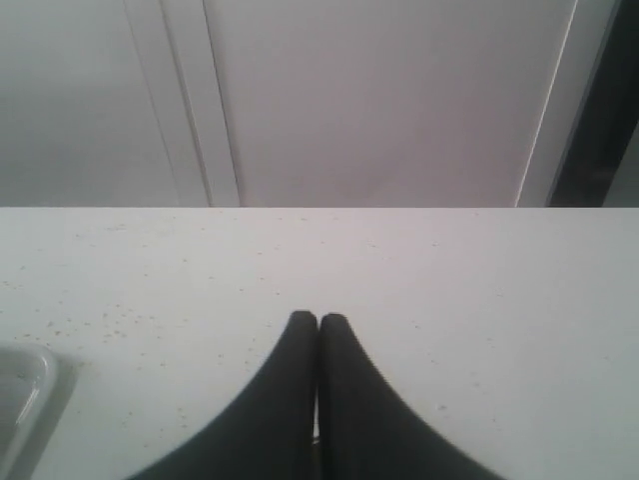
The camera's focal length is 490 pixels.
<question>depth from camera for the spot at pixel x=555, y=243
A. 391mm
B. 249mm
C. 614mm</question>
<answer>A</answer>
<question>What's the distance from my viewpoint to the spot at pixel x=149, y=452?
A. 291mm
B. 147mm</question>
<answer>A</answer>
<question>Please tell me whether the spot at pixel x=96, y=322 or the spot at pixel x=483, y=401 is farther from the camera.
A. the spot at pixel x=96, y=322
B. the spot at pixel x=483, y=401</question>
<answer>A</answer>
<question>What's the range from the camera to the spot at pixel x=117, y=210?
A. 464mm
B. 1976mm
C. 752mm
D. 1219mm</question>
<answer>A</answer>
